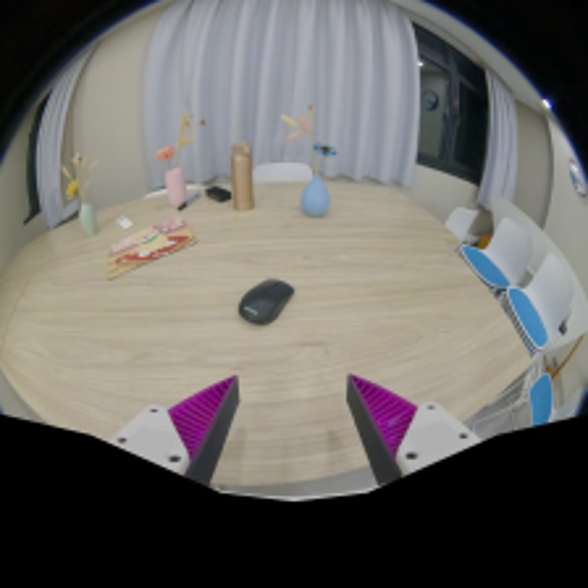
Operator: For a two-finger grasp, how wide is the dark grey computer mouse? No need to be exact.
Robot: 60 mm.
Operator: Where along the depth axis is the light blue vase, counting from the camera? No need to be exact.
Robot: 595 mm.
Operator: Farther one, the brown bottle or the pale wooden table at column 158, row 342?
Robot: The brown bottle.
